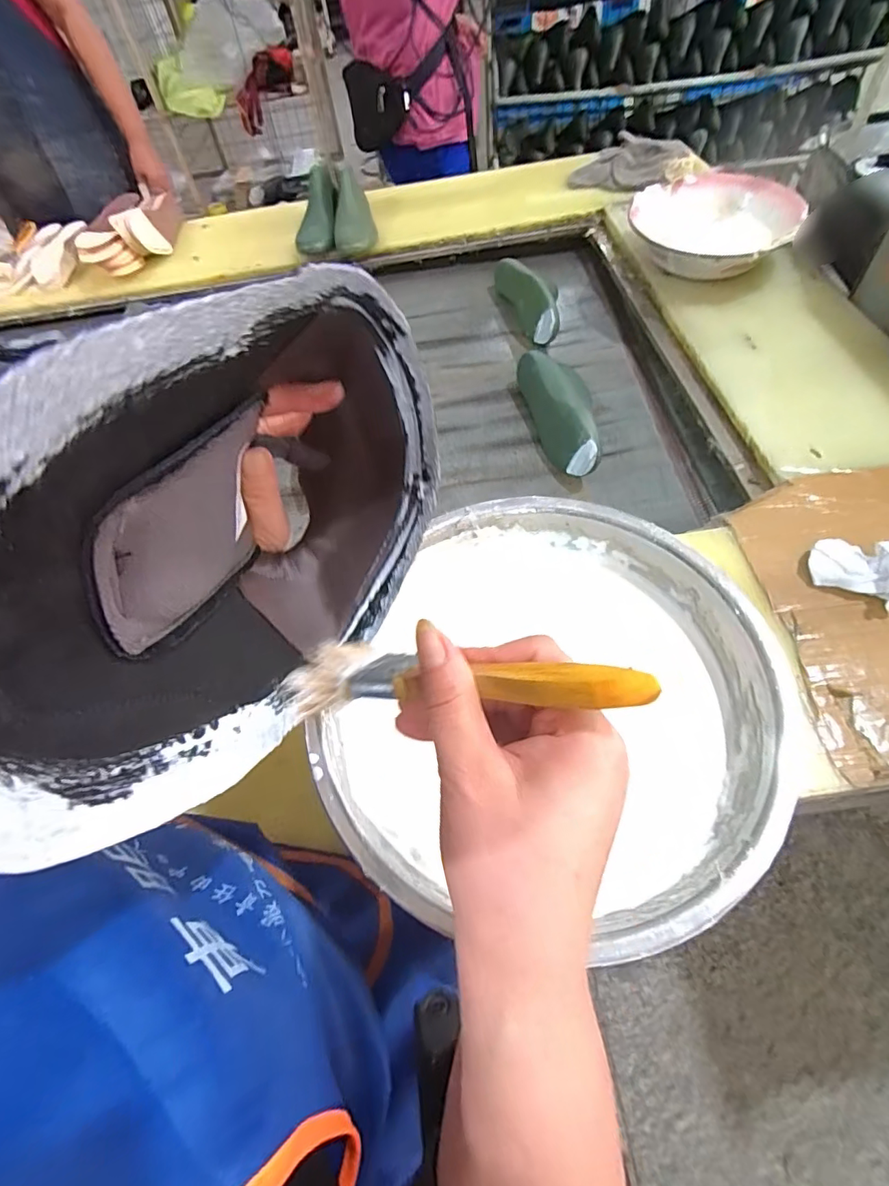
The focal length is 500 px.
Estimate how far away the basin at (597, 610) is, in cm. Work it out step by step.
Edges: (304, 732), (806, 732)
True size ≈ 38.7 cm
Apparent size = 806 - 304 = 502 px
Depth = focal length * true size / apparent size = 500 * 38.7 / 502 = 38.5 cm
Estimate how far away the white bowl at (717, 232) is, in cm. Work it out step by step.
Edges: (643, 243), (806, 202)
True size ≈ 26.7 cm
Apparent size = sqrt((806 - 643)^2 + (243 - 202)^2) = 168 px
Depth = focal length * true size / apparent size = 500 * 26.7 / 168 = 79.5 cm
